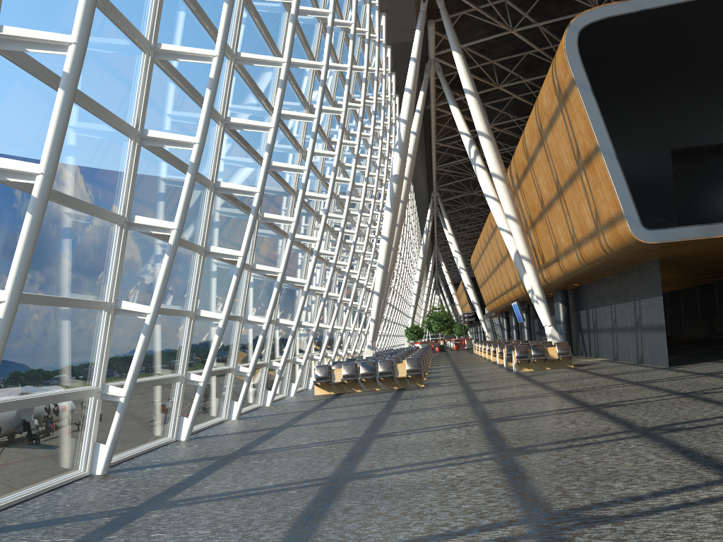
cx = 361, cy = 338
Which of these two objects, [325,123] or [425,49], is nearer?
[325,123]

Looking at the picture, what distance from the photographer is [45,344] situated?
692cm

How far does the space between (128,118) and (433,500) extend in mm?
6012

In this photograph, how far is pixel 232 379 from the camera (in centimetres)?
1343

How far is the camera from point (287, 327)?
1784 cm

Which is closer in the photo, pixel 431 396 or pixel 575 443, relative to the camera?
pixel 575 443

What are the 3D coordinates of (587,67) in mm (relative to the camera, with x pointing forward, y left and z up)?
(16556, -6000, 7215)

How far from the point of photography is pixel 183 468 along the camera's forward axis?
314 inches

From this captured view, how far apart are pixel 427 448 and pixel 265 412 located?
7286mm

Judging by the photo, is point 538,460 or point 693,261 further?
point 693,261

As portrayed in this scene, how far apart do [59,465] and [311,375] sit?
15.0m

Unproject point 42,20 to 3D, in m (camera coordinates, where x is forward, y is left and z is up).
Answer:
(6.05, 3.10, 3.10)

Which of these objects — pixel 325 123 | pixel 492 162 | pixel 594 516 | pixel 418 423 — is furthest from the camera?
pixel 492 162

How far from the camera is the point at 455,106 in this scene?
2872 centimetres

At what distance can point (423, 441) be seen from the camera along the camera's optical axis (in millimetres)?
8453

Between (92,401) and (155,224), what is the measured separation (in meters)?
2.43

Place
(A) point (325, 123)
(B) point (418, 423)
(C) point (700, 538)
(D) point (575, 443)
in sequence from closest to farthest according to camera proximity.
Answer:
(C) point (700, 538)
(D) point (575, 443)
(B) point (418, 423)
(A) point (325, 123)

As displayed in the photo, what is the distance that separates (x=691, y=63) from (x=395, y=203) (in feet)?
36.1

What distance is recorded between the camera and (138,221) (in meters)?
8.05

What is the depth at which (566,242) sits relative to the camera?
64.2 feet

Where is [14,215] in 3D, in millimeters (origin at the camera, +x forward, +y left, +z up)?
(6109, 3406, 1207)

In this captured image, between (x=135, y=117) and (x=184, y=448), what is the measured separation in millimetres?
4910

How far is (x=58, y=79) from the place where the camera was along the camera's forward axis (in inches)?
248
